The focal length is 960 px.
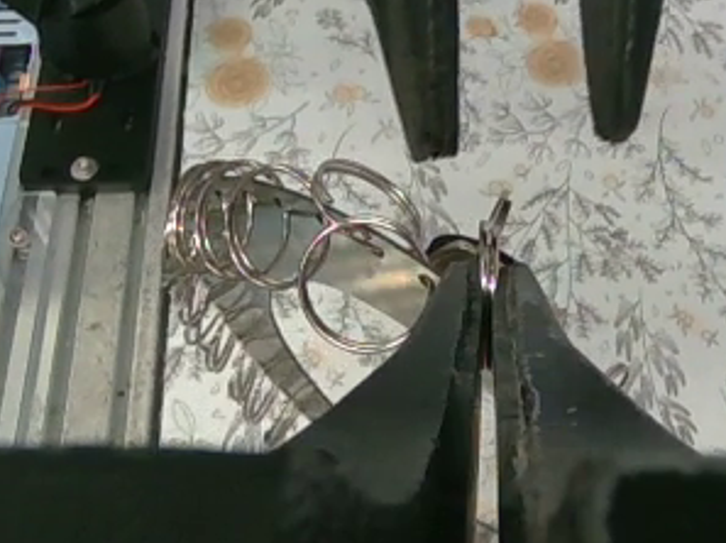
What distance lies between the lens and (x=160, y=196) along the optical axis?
1.836 ft

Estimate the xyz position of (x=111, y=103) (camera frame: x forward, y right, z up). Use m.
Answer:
(0.578, -0.146, 0.099)

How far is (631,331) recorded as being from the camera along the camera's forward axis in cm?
51.2

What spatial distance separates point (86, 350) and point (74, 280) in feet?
0.141

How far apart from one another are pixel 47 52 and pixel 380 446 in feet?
1.784

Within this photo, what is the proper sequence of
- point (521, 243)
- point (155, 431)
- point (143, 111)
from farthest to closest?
point (143, 111), point (521, 243), point (155, 431)

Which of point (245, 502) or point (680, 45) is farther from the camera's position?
point (680, 45)

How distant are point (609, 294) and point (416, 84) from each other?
0.406 m

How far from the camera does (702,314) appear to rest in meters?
0.514

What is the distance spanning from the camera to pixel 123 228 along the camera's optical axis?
21.62 inches

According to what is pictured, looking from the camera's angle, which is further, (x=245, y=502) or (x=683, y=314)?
(x=683, y=314)

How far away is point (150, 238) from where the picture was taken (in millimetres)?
546

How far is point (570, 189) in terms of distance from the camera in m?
0.556

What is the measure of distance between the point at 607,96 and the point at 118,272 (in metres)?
0.428

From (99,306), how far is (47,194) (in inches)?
3.15

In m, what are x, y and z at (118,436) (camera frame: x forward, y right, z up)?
(0.493, -0.116, -0.078)

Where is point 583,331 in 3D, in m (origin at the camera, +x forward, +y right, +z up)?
(0.512, 0.119, -0.032)

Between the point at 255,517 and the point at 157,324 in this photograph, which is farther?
the point at 157,324

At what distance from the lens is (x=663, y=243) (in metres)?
0.537

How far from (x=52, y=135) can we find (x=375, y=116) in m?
0.185

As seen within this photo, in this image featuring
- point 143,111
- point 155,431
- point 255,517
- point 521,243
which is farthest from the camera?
point 143,111

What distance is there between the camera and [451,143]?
14.4 cm

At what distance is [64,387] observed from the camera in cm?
50.6
